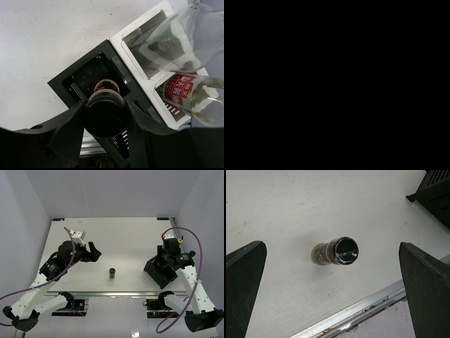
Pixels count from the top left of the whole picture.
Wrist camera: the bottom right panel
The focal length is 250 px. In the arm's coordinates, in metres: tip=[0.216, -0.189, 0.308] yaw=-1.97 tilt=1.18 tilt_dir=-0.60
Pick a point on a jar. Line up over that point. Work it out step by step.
Jar: pixel (335, 252)
Spot straight below the gripper: (261, 268)
Offset right in the picture ≈ 0.085 m
Offset up in the picture ≈ 0.021 m
Picture right, in the arm's axes = (cos(yaw), sin(yaw)) = (cos(-1.97), sin(-1.97)) = (-0.389, -0.921)
Picture up, in the arm's axes = (-sin(yaw), cos(yaw)) = (0.921, -0.389)
Move = offset right · picture right + offset up · picture up = 0.085 · (-0.389, -0.921) + 0.021 · (0.921, -0.389) = (-0.014, -0.086) m
Goal = tip + move = (0.216, -0.189) + (-0.014, -0.086) = (0.202, -0.275) m
Distance to move = √((-0.014)² + (-0.086)²) = 0.087 m
Already lined up (within 0.02 m)? 0.087 ≥ 0.02, so no
